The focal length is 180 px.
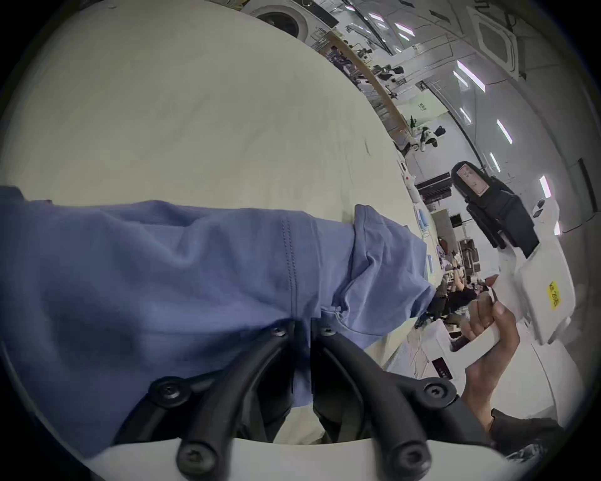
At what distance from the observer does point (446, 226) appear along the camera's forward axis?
272.0 centimetres

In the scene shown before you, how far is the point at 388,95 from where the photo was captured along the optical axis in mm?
1237

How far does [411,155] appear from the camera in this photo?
3349mm

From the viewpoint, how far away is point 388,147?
599 millimetres

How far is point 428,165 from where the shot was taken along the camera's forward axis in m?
3.65

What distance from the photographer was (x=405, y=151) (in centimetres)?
327.9
